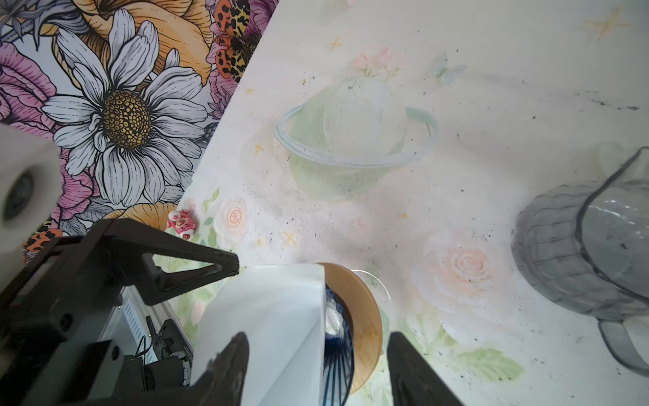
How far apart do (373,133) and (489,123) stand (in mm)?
138

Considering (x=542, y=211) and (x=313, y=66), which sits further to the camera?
(x=313, y=66)

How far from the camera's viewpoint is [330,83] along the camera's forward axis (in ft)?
1.271

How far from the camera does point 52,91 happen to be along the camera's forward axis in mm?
364

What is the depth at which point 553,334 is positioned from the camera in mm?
214

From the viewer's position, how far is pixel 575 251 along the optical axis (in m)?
0.157

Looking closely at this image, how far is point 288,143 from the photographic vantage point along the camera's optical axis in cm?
40.8

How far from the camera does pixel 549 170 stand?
0.774 feet

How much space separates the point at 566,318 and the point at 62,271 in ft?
1.259

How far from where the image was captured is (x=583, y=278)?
0.536 feet

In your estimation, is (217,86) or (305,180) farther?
(217,86)

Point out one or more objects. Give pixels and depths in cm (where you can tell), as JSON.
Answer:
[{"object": "filter", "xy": [267, 316]}, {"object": "grey glass pitcher", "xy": [589, 253]}, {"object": "collar", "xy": [364, 309], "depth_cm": 18.0}]

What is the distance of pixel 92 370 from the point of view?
126 millimetres

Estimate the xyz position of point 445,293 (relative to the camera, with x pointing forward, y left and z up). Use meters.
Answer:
(0.260, -0.145, -0.084)

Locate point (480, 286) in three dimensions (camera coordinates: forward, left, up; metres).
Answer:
(0.246, -0.176, -0.072)

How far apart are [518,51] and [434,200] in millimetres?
187

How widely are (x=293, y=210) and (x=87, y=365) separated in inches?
11.00

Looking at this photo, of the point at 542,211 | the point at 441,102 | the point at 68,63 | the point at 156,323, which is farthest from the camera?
the point at 156,323
